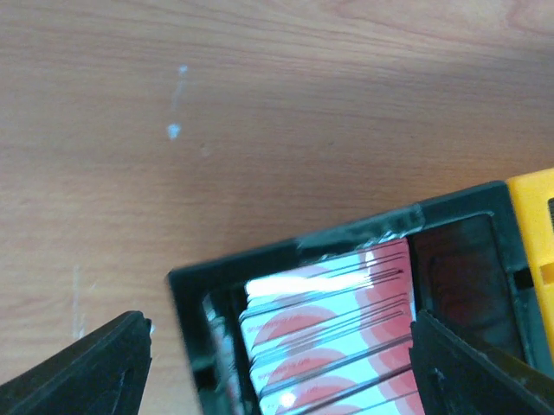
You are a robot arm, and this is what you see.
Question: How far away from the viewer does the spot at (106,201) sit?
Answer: About 180 millimetres from the camera.

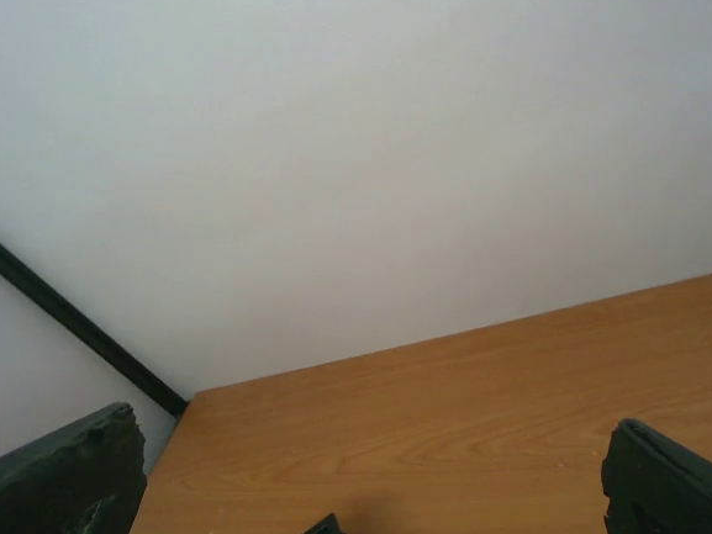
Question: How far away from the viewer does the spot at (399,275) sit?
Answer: About 681 millimetres from the camera.

